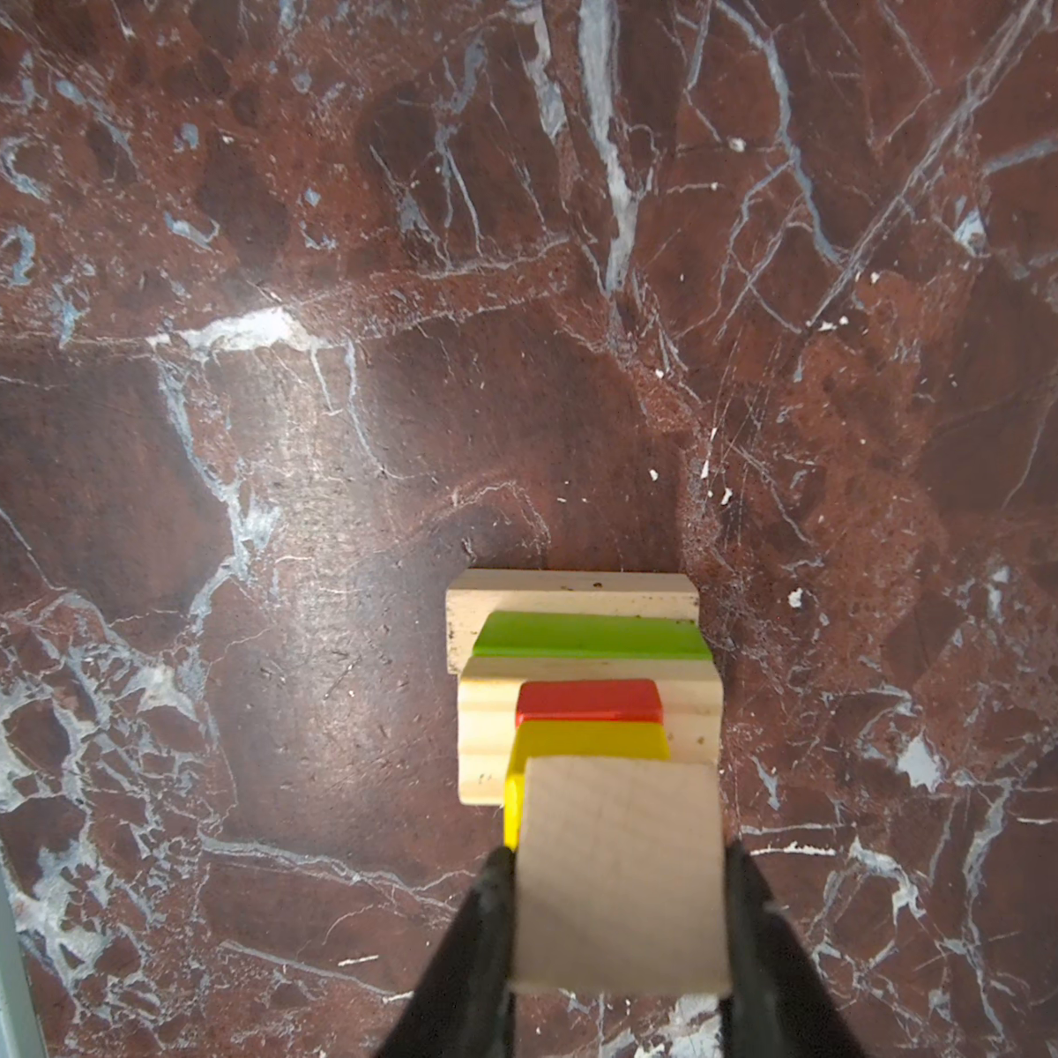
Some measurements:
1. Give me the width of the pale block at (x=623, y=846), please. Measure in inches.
Around 1.2 inches across.
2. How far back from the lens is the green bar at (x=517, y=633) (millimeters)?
The green bar at (x=517, y=633) sits about 159 millimeters away.
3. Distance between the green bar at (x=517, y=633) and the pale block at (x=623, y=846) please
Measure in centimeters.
I'd say 8.0 centimeters.
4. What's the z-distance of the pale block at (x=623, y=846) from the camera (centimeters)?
About 8.6 centimeters.
